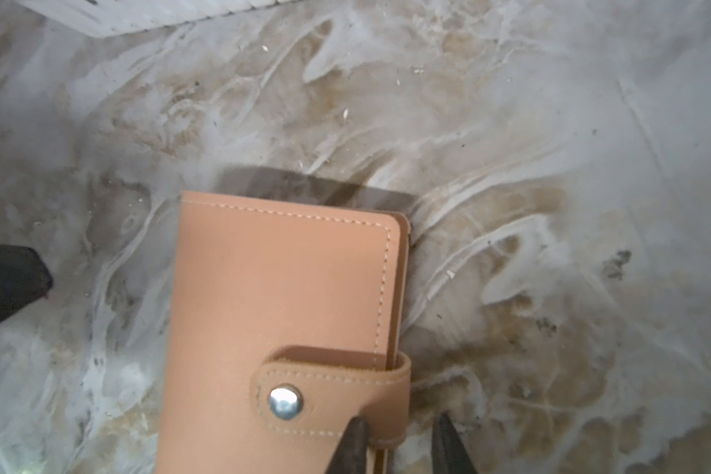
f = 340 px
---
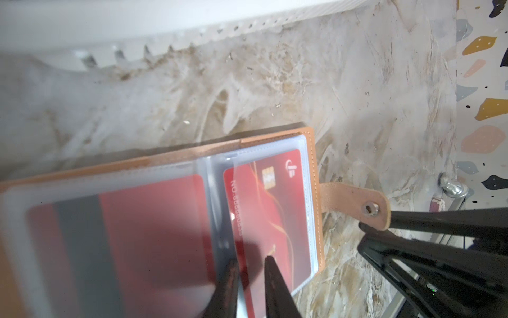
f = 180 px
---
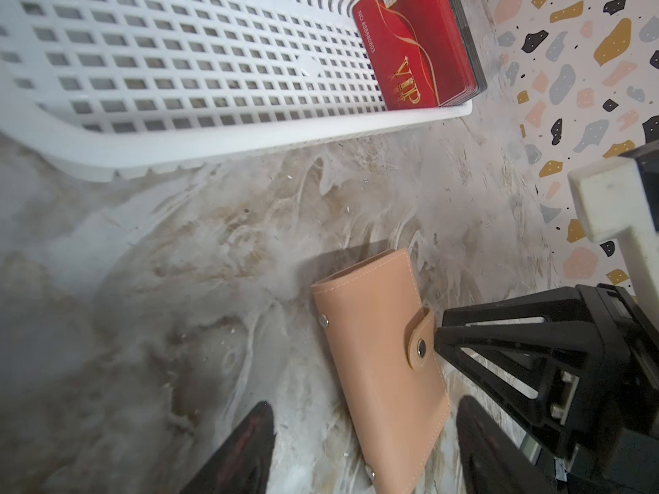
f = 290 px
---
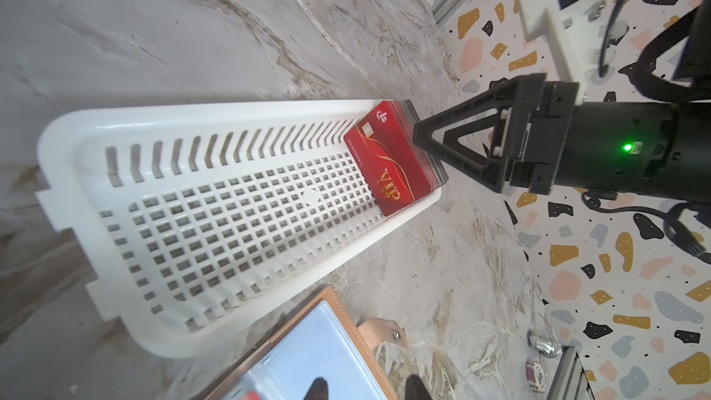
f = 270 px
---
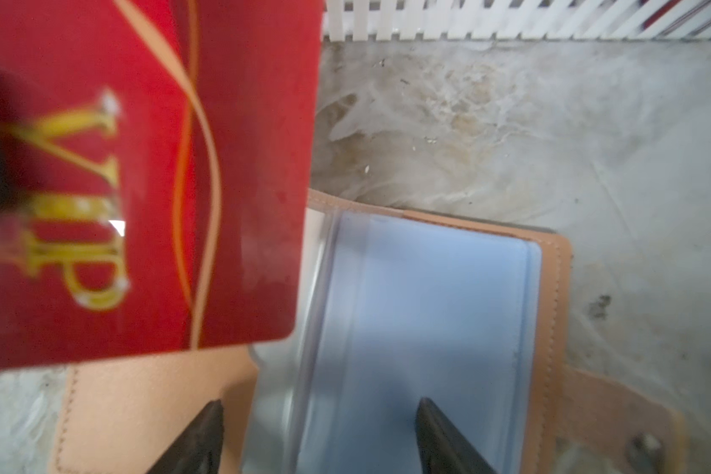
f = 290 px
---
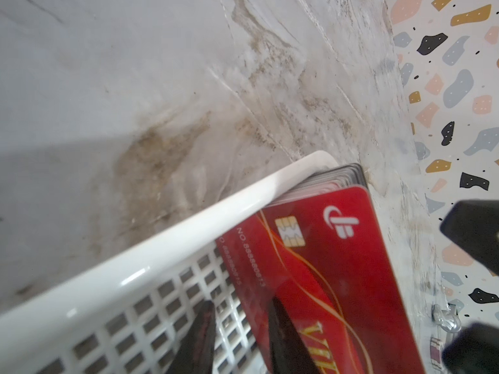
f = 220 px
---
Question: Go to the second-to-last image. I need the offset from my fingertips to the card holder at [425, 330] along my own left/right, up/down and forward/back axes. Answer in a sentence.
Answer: The move is 1.4 in to the right, 0.9 in up and 0.6 in forward.

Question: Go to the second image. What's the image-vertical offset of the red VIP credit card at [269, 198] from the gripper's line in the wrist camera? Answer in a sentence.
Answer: You need 1.1 in up.

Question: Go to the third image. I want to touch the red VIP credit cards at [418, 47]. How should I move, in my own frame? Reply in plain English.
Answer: Approximately 1.4 in to the right, 4.4 in up and 6.6 in forward.

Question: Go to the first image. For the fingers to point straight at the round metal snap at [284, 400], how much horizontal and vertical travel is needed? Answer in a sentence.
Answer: That's 1.3 in to the left and 0.3 in up.

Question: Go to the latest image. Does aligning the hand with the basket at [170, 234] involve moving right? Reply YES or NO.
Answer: NO.

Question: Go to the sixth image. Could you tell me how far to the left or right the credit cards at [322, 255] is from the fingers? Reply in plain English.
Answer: Roughly 1.1 in to the right for the credit cards at [322, 255].

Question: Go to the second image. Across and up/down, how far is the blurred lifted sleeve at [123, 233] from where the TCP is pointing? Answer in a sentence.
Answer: Slide 1.9 in to the left and 1.4 in up.

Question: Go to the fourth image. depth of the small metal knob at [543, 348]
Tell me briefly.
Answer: 16.6 in or so.

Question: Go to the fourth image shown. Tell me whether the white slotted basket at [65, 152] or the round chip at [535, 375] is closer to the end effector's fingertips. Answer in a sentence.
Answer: The white slotted basket — that one's closer.

